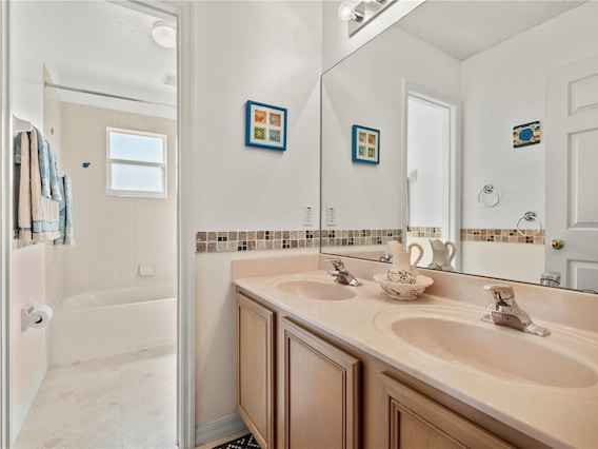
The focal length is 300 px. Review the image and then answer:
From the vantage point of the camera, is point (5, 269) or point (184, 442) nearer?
point (5, 269)

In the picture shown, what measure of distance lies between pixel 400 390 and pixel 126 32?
258 centimetres

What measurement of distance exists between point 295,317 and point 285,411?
35 cm

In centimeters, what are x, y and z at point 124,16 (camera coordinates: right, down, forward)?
(-110, -131, 184)

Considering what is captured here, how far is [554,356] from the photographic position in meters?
0.72

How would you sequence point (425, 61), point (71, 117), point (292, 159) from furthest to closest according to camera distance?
point (71, 117), point (292, 159), point (425, 61)

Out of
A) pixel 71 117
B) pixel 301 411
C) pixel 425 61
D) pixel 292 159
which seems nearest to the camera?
pixel 301 411

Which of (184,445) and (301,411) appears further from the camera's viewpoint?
(184,445)

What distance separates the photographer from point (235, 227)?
1.52 m

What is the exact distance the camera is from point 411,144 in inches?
55.1

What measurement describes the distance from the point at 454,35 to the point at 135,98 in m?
2.87

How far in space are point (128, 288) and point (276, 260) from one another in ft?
7.83

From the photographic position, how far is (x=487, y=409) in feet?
1.56

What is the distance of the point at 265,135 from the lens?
5.21 feet

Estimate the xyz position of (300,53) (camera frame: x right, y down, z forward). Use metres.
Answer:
(0.01, -1.00, 1.74)

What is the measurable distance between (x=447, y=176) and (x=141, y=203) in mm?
3115

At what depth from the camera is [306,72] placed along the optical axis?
176 cm

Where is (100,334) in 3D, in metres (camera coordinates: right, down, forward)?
(-1.63, 0.90, 2.39)

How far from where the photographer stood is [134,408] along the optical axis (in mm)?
1719

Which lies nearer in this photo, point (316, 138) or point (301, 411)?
point (301, 411)

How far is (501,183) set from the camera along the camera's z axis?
105 centimetres

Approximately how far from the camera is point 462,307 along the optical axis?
1.05 metres

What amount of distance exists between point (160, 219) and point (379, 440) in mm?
3233
